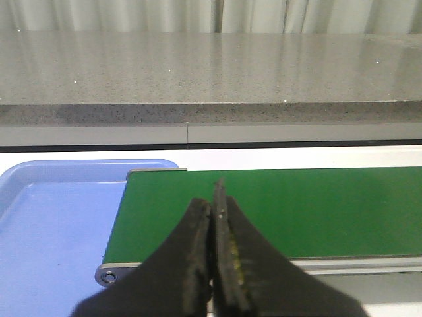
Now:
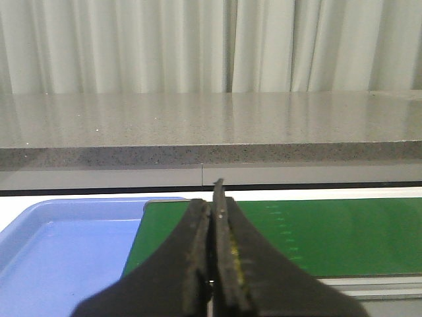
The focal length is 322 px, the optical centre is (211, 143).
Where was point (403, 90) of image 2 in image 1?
[400, 34]
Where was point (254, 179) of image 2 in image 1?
[240, 137]
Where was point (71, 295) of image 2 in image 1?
[57, 265]
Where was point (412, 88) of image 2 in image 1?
[409, 31]
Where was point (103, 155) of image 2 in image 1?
[83, 112]
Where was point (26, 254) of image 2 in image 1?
[9, 220]
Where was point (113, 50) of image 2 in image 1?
out of view
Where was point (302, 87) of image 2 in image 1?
[296, 27]
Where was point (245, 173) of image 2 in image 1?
[232, 132]
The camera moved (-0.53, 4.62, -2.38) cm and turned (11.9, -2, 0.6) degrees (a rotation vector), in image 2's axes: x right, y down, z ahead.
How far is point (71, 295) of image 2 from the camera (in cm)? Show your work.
Same point in image 1: (57, 265)
Lens distortion: small
Without the rotation = (57, 265) rotated by (-11.9, 2, -0.6) degrees = (56, 348)
Disparity in y = 348 − 295 = 53 px
Pixels from centre = 348 − 143 = 205 px
Depth = (focal length × move down − pixels from centre × move ahead) / disparity = (322 × 4.62 − 205 × (-2.38)) / 53 = (1487.64 − (-487.9)) / 53 = 1975.54 / 53 = 37.3 cm
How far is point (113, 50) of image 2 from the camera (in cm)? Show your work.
Same point in image 1: out of view, so can't triangulate
Depth ≈ 112.7 cm
